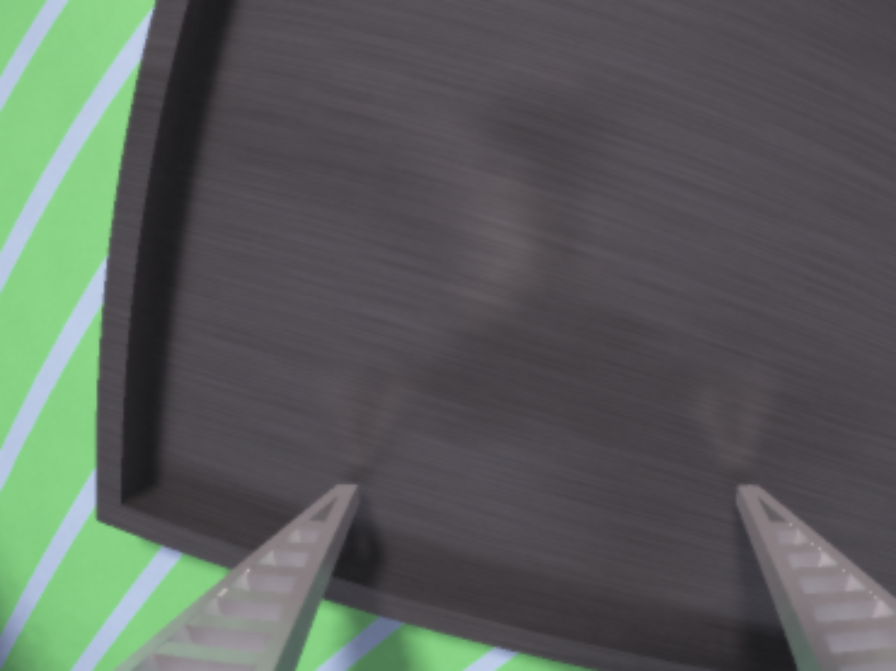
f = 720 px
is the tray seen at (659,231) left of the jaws No.
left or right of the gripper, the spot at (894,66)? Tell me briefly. Horizontally, the spot at (894,66) is offset from the gripper to the right.
